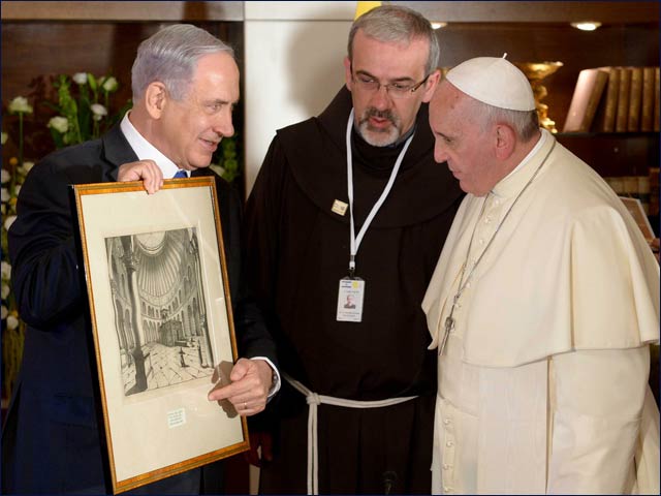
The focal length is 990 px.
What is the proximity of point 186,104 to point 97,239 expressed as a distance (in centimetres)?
44

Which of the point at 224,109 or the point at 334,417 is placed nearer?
the point at 224,109

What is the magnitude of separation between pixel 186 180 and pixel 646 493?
4.15ft

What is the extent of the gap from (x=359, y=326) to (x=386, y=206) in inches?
15.6

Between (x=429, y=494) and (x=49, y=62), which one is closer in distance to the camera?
(x=429, y=494)

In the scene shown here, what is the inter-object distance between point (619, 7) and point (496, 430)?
3087 mm

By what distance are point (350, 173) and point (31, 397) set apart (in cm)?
125

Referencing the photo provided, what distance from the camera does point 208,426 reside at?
7.93ft

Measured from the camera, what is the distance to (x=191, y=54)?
2.43m

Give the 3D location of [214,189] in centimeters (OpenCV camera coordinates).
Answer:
(-29, -15, 247)

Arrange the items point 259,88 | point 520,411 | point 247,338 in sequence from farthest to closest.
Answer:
point 259,88, point 247,338, point 520,411

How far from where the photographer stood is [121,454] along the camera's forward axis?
223 cm

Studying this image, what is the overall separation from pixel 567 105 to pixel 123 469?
2046 mm

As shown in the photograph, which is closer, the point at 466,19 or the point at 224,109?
the point at 224,109

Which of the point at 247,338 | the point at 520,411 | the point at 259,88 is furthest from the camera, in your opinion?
the point at 259,88

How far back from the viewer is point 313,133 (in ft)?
11.0

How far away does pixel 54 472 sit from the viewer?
2537 mm

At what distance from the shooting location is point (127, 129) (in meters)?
2.54

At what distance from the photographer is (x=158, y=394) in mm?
2324

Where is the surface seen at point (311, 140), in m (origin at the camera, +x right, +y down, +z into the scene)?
(-0.06, -0.37, 3.35)

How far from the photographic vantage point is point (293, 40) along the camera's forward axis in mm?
4543

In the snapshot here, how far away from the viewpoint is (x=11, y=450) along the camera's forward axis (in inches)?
103

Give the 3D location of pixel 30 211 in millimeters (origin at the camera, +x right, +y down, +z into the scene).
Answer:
(-736, -90, 2430)
